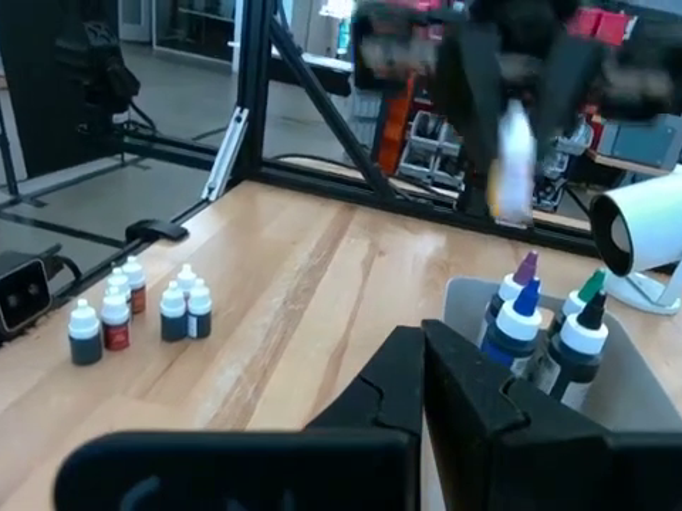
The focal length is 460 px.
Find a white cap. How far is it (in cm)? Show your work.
Position in the image: (84, 320)
Endpoints: (83, 300), (83, 338)
Apparent size = 338 - 300 = 38 px
Real size ≈ 2.6 cm
Depth = focal length * real size / apparent size = 460 * 2.6 / 38 = 31.5 cm
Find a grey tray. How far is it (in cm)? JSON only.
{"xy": [627, 403], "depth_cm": 32.1}
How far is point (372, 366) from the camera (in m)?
0.08
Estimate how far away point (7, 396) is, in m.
0.29
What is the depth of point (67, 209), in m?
2.27
